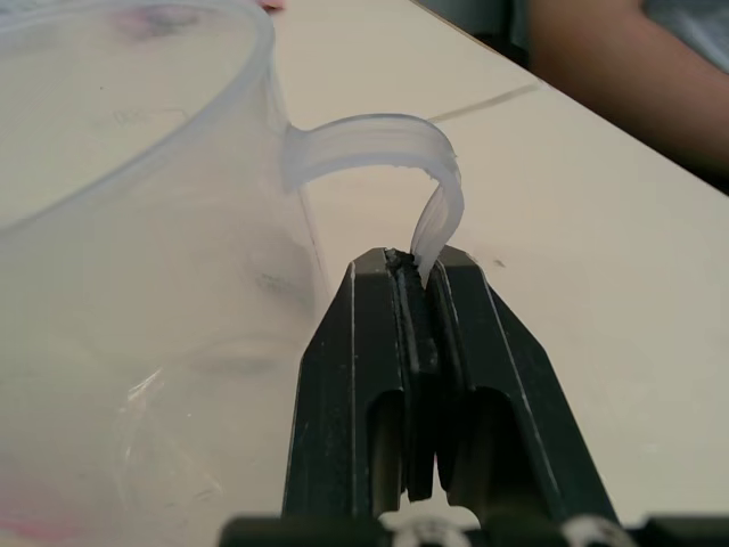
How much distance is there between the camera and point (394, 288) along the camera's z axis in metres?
0.070

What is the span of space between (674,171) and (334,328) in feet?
0.853

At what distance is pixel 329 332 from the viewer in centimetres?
6.4

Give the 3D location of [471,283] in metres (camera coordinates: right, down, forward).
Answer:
(0.016, 0.002, 0.068)

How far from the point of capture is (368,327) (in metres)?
0.063

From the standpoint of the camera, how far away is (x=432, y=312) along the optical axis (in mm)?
68

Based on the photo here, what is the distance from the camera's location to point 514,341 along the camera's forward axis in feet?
0.204

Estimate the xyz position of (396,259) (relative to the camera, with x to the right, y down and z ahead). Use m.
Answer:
(0.006, -0.002, 0.076)

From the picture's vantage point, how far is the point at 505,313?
0.214ft

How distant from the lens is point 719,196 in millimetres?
229

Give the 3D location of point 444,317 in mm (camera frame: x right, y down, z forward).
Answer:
(12, 7, 65)

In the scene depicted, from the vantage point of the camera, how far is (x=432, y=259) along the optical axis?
2.88 inches

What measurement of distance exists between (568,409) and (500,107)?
0.273m

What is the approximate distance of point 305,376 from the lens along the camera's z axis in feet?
0.200
